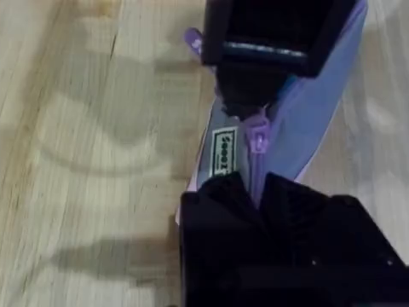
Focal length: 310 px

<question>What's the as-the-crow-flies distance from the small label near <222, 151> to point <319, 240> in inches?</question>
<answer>~3.4 inches.</answer>
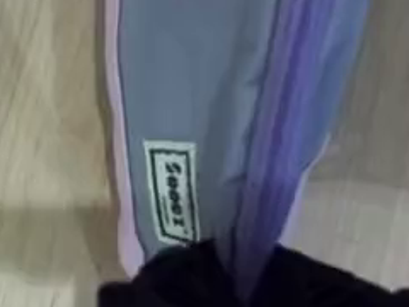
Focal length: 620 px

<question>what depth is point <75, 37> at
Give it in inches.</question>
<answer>~11.5 inches.</answer>
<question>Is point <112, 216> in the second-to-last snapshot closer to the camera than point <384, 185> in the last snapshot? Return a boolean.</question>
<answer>True</answer>
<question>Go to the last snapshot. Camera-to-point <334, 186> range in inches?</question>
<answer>~11.8 inches.</answer>
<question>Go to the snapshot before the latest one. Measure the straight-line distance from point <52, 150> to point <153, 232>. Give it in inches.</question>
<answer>~4.5 inches.</answer>
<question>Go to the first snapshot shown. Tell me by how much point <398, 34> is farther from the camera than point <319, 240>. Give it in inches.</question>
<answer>~8.1 inches.</answer>
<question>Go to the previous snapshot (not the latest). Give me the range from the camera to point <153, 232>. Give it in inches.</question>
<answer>~9.8 inches.</answer>
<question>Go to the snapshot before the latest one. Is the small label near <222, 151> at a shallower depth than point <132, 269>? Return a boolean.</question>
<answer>True</answer>
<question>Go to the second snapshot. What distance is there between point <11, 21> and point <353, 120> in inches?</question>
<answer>~6.5 inches.</answer>
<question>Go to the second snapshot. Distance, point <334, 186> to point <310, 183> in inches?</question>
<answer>~0.4 inches.</answer>
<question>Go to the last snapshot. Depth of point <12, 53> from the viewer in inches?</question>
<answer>~11.2 inches.</answer>
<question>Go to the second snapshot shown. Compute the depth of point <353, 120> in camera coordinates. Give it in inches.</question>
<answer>~12.1 inches.</answer>
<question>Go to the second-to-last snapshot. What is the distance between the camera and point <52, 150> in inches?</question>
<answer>~10.4 inches.</answer>
